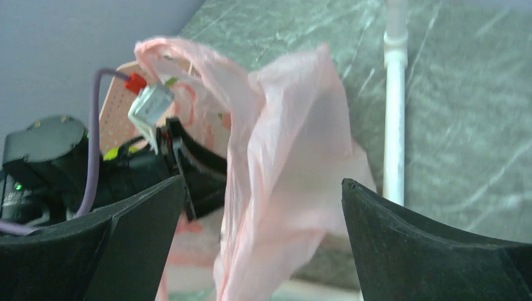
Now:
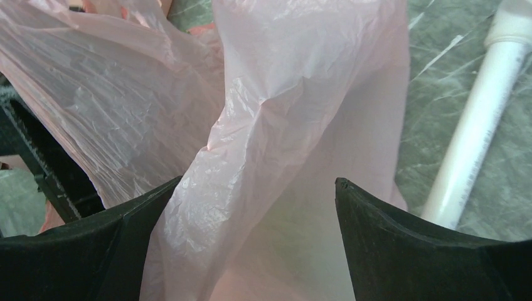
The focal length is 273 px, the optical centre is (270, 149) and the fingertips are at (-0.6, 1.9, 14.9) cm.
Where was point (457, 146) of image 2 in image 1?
[388, 127]
